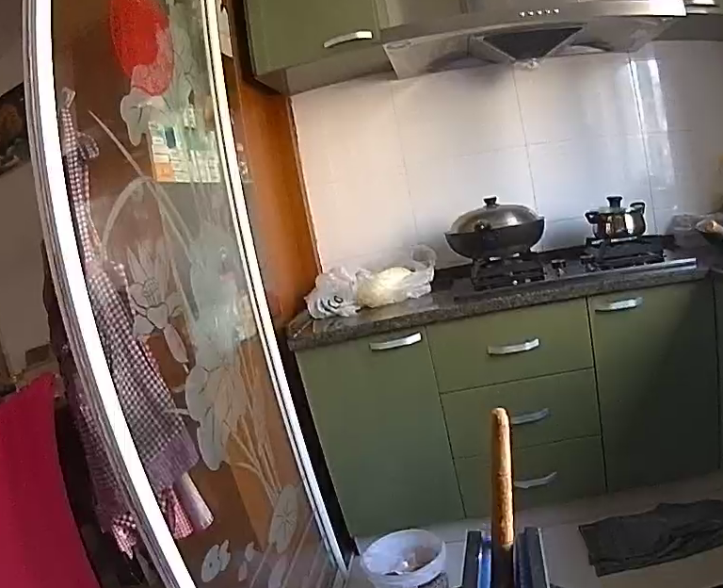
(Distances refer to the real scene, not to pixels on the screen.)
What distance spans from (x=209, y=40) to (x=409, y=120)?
85.1 centimetres

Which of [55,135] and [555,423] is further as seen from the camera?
[555,423]

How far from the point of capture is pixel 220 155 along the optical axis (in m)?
1.54

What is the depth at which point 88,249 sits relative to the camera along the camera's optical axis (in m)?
0.90

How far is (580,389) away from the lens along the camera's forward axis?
5.298 ft

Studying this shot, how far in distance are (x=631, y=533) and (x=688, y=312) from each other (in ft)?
2.33

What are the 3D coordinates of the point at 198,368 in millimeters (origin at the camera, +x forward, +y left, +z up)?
(1212, 355, -146)

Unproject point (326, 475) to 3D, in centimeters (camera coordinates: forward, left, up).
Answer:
(184.3, 12.7, -58.5)

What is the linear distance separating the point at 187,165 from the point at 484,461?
1.21m

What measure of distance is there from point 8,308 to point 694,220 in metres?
3.05

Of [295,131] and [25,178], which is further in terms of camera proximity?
[25,178]

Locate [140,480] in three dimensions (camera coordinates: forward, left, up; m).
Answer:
(0.868, 0.372, -0.279)

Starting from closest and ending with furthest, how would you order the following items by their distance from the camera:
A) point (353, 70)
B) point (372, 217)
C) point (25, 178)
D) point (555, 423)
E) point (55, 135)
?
point (55, 135)
point (555, 423)
point (353, 70)
point (372, 217)
point (25, 178)

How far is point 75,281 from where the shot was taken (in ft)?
2.70

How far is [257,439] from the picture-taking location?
1413 mm

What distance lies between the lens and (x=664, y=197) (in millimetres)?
1975

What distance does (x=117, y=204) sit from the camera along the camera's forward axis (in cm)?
100.9

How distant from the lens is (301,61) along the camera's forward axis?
1.76 metres

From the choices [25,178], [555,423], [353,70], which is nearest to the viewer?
[555,423]

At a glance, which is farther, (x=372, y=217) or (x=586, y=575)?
(x=372, y=217)

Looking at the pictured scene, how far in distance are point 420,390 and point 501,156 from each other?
3.081 ft

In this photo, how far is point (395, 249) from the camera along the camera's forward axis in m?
2.17

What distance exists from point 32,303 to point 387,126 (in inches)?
72.26
